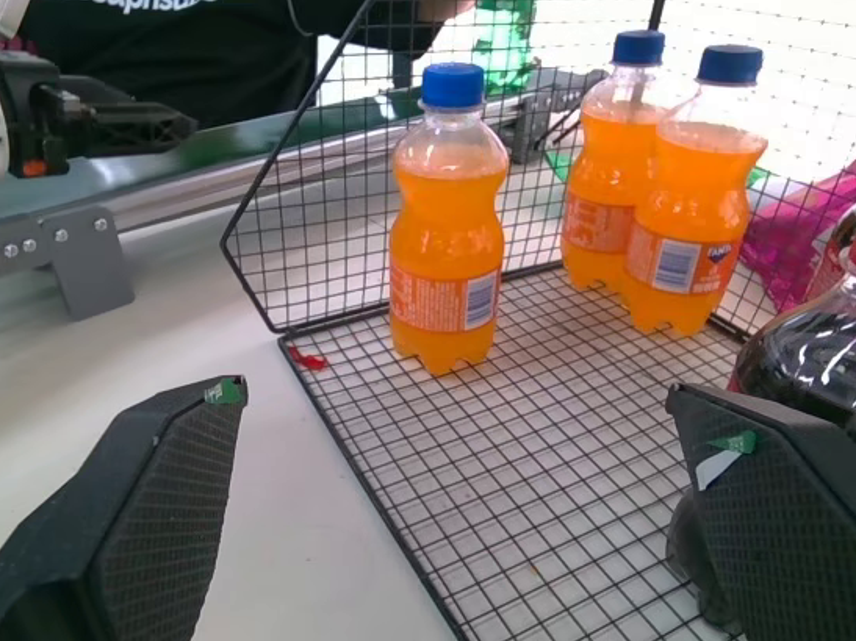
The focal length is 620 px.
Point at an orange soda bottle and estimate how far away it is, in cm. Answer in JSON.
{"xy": [626, 107], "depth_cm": 36.2}
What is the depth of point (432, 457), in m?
0.30
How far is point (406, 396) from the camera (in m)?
0.34
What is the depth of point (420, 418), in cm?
32.3
